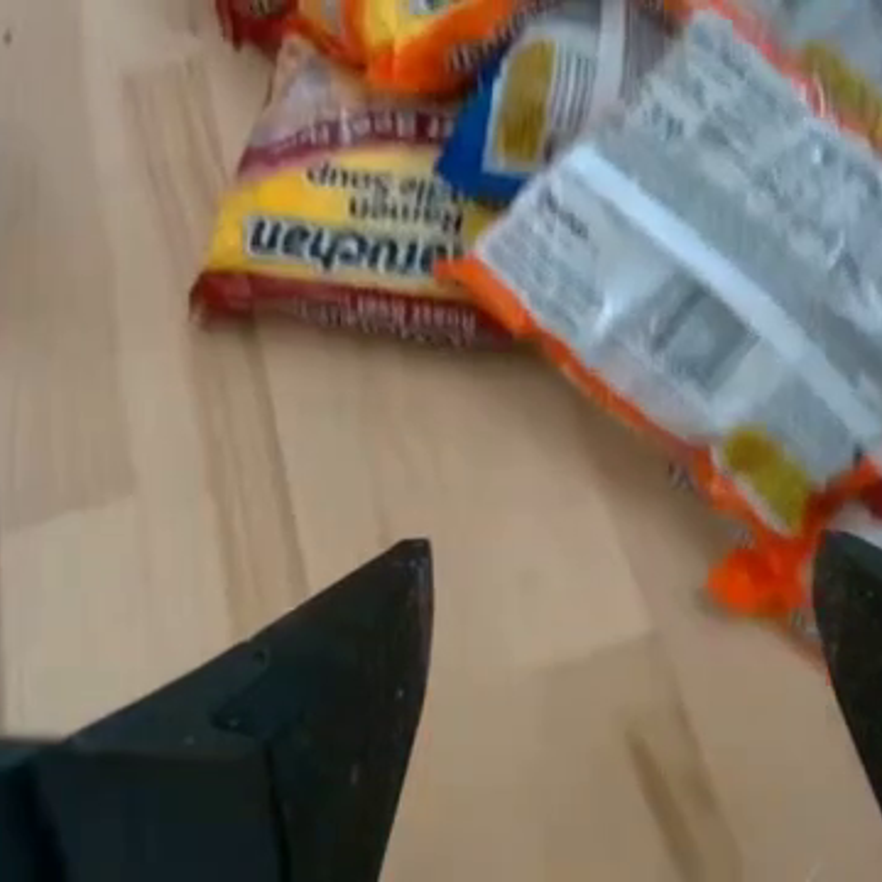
left or right of the jaws: the orange Maruchan packet seen at (743, 278) Answer: right
fingertips to the orange Maruchan packet seen at (743, 278), forward component along the gripper's axis only? Answer: 112 mm
